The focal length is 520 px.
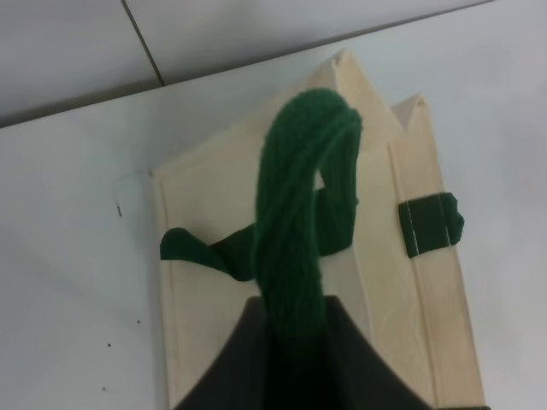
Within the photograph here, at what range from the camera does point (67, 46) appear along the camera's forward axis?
0.522m

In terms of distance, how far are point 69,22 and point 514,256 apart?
475 mm

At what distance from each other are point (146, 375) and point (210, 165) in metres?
0.201

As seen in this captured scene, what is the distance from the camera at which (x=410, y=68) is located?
0.539m

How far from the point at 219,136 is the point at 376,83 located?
0.569ft

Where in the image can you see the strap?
(295, 213)

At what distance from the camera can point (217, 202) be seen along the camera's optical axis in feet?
1.548

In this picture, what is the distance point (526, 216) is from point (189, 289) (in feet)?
1.075

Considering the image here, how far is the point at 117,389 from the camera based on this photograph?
47.3 centimetres

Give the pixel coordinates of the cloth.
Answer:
(337,224)

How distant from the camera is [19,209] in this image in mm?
511

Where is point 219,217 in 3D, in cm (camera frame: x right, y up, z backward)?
(-5.3, -0.8, -46.8)

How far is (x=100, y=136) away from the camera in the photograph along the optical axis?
1.729 feet

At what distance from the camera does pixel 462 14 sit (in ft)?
1.812

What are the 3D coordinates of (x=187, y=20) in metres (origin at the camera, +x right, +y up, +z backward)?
(-0.092, 0.191, -0.530)

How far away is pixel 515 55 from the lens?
21.31 inches
